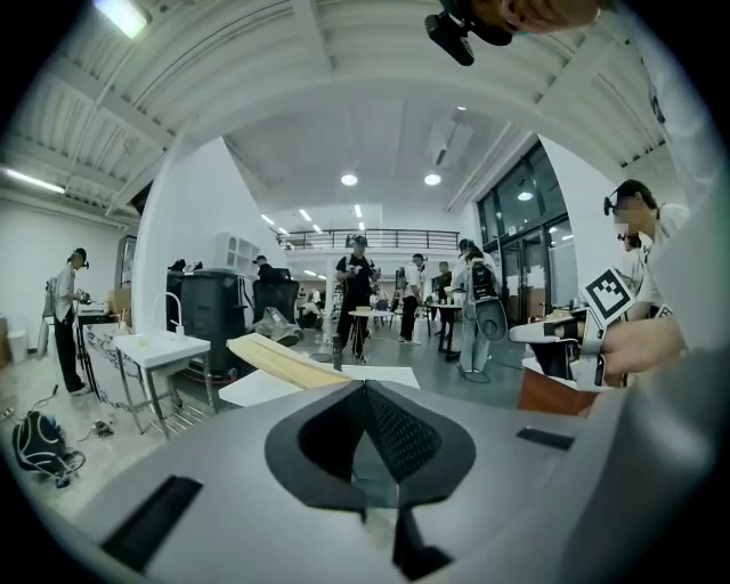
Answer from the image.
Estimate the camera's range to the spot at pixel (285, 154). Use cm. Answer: About 499.8 centimetres from the camera.
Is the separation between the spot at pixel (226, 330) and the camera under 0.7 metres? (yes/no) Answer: No.
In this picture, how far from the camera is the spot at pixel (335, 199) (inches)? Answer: Depth: 297.2 inches.
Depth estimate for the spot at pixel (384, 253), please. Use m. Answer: Depth: 7.231 metres.
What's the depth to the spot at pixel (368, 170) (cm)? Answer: Maybe 618.2 centimetres.
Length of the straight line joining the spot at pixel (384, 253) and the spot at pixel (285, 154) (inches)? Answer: That's roughly 217.5 inches.
